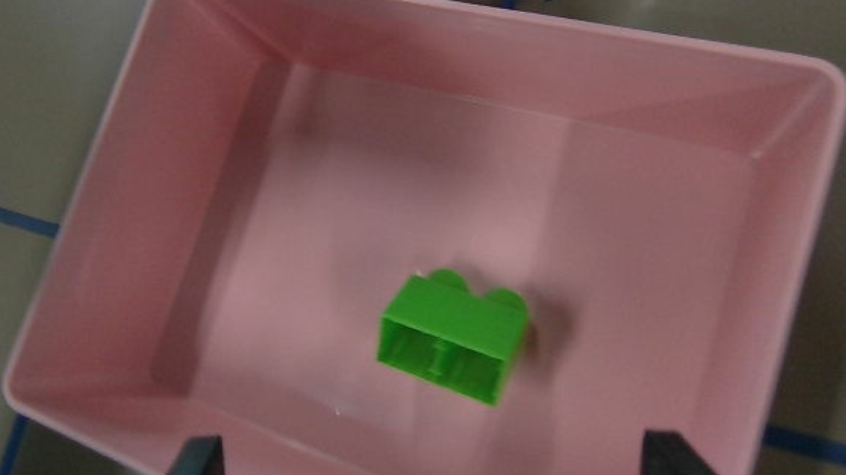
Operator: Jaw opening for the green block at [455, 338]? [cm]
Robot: 6.7cm
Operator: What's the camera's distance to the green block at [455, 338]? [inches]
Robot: 13.0in
